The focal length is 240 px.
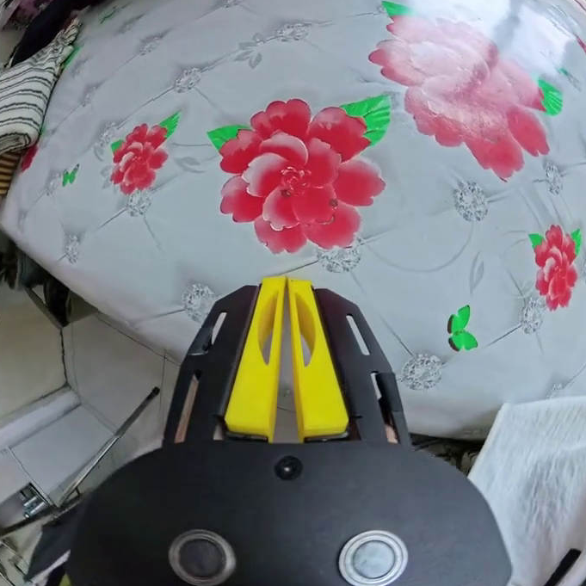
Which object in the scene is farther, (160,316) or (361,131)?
(160,316)

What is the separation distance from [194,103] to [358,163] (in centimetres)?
16.7

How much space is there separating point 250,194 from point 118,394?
1555 millimetres

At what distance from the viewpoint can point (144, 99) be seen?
0.597 ft

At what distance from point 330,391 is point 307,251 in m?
0.123

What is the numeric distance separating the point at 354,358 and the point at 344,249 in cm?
11.0

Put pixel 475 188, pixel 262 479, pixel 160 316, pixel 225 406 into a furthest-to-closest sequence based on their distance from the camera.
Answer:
pixel 160 316, pixel 475 188, pixel 225 406, pixel 262 479

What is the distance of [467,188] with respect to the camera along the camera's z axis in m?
0.155

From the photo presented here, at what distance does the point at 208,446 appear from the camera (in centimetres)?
5.1

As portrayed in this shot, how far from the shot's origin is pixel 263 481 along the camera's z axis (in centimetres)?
4.5

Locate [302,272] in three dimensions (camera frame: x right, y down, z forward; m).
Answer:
(0.007, -0.015, 0.179)

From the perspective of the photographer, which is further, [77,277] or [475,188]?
[77,277]

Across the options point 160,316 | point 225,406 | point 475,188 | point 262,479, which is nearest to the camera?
point 262,479

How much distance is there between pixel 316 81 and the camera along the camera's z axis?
0.159m

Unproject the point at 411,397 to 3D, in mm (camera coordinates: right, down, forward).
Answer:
(97, 86, 175)

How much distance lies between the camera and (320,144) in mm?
168

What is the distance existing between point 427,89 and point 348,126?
0.284ft

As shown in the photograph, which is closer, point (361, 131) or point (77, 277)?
point (361, 131)

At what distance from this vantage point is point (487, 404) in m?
0.164

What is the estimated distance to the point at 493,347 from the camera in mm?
162

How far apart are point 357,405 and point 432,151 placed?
19.5 centimetres

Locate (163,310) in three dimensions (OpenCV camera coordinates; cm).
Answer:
(-11.6, 1.6, 20.1)

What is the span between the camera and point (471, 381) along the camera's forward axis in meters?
0.166
